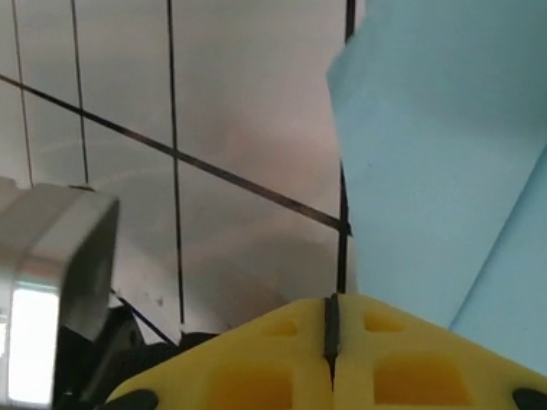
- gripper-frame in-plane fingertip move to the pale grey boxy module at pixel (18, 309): 3 in to the left, then 1 in down
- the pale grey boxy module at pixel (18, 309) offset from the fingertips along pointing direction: 1 in
